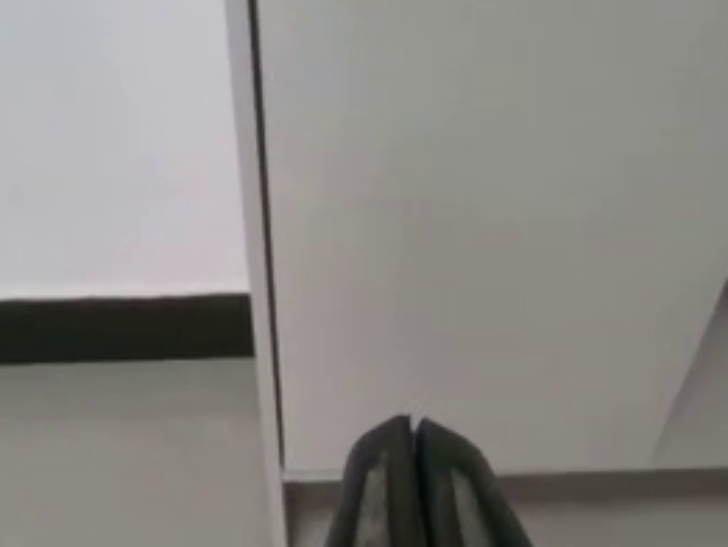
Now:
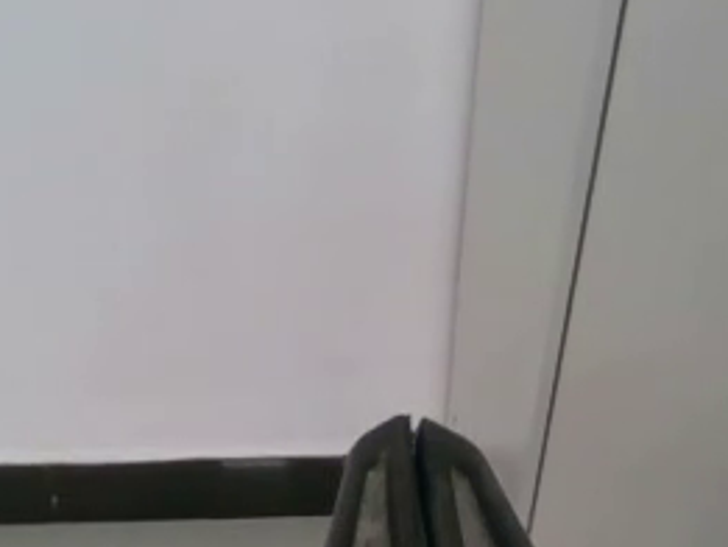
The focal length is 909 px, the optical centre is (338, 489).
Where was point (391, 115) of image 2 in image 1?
out of view
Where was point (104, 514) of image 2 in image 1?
out of view
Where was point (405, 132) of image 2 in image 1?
out of view
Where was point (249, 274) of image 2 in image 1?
[10, 90]
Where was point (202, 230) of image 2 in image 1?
out of view
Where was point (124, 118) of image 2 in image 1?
out of view
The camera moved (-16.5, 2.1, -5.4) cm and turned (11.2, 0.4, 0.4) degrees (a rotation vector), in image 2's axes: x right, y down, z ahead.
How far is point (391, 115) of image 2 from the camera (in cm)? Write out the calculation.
Same point in image 1: out of view, so can't triangulate
Depth by eye ≈ 65.9 cm
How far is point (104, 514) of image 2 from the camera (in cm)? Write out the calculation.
Same point in image 1: out of view, so can't triangulate
Depth by eye ≈ 84.2 cm
